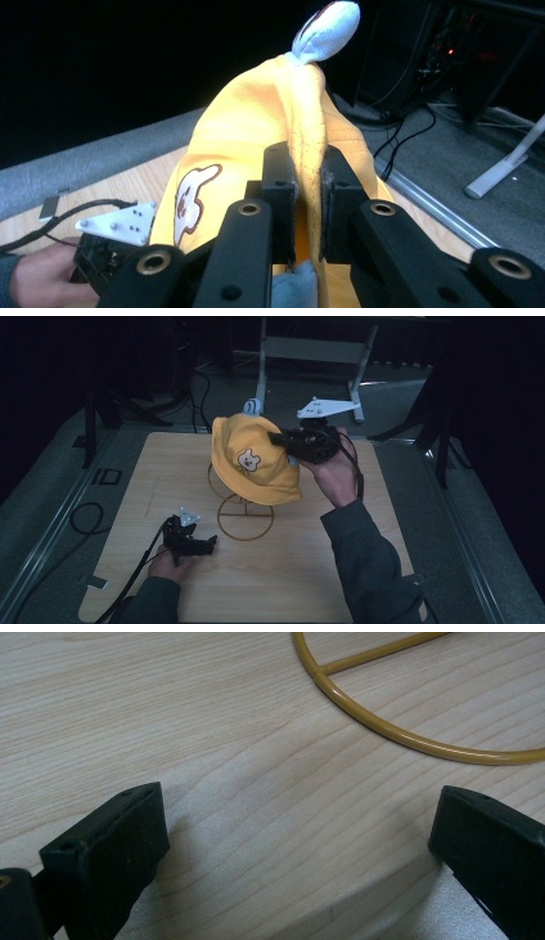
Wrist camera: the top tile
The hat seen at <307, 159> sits 0.10m from the camera.
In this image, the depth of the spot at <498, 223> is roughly 1.19m.
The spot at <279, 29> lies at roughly 1.51m from the camera.
